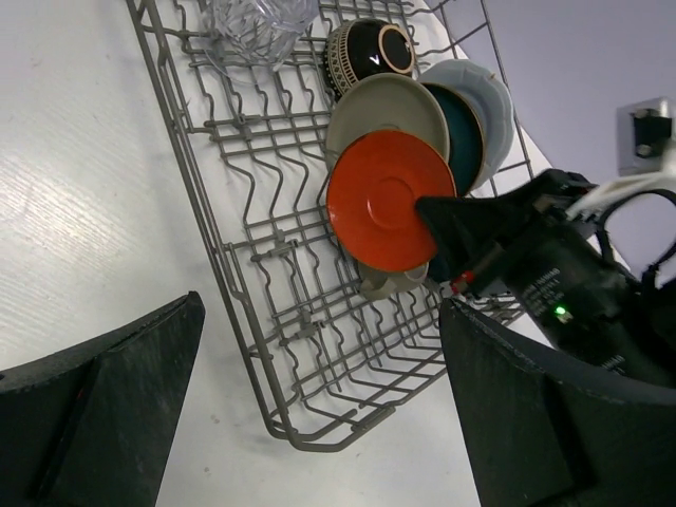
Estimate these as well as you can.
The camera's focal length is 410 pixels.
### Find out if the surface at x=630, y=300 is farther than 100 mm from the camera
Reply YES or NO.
YES

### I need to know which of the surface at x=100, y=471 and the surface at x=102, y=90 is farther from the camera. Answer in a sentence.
Depth comparison of the surface at x=100, y=471 and the surface at x=102, y=90: the farther is the surface at x=102, y=90.

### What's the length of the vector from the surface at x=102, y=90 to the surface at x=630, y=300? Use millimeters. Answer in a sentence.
The straight-line distance between the surface at x=102, y=90 and the surface at x=630, y=300 is 407 mm.

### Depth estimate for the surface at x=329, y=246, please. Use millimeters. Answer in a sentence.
The surface at x=329, y=246 lies at roughly 443 mm from the camera.

